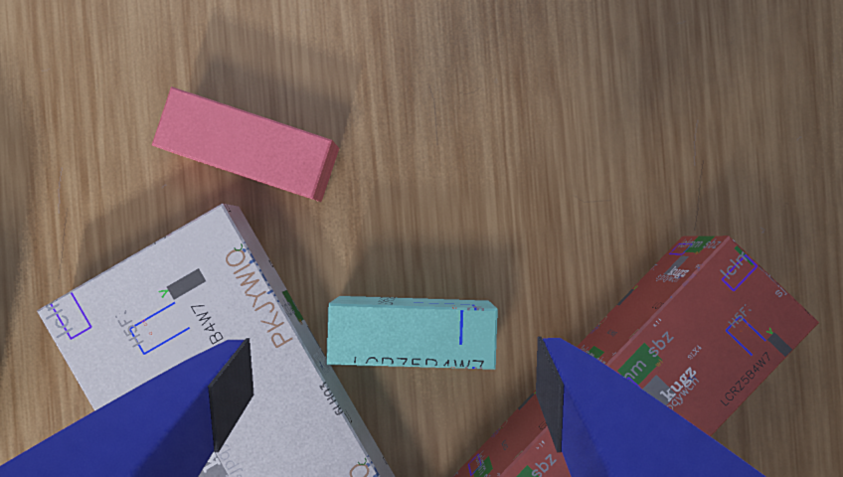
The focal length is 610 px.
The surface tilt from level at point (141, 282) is 0°.
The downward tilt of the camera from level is 90°.
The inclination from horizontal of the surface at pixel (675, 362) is 0°.
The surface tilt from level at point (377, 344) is 0°.
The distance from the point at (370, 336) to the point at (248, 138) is 0.086 meters.
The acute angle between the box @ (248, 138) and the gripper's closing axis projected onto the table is 19°.
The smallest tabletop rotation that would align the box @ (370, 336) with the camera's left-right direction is 2°.
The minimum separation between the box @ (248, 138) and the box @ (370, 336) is 0.039 meters.
